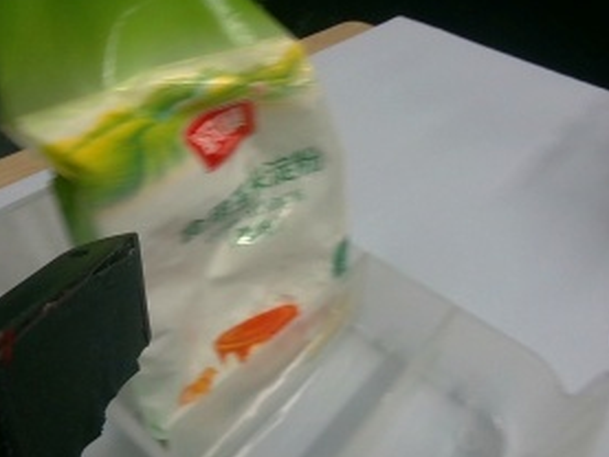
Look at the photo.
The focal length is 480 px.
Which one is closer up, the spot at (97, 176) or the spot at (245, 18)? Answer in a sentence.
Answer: In this photo, of the spot at (97, 176) and the spot at (245, 18), the one closer to the camera is the spot at (97, 176).
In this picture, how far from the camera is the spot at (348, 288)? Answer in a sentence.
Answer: The distance between the lens and the spot at (348, 288) is 256 mm.
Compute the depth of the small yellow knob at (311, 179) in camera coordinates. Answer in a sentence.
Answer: I can't find the small yellow knob in this picture.
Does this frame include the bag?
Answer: yes
